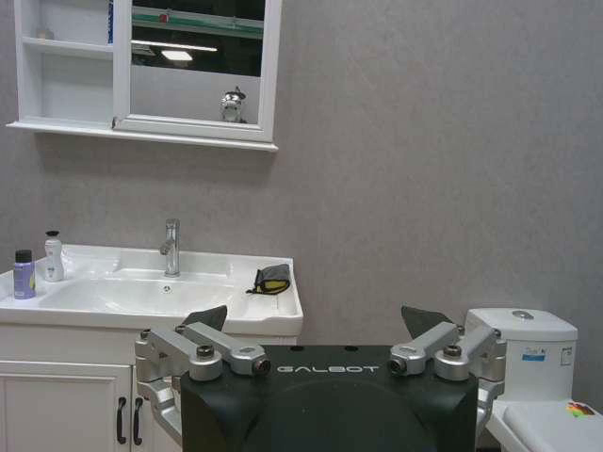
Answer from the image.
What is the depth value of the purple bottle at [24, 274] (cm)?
90.6 centimetres from the camera.
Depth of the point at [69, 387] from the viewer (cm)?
84.2 centimetres or so.
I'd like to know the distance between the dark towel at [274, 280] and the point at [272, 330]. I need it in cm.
approx 28.1 centimetres
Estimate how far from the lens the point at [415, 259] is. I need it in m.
Roughly 1.331 metres.
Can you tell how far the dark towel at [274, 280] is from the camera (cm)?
Depth: 111.3 centimetres.
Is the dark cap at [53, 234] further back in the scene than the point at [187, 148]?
Nope.
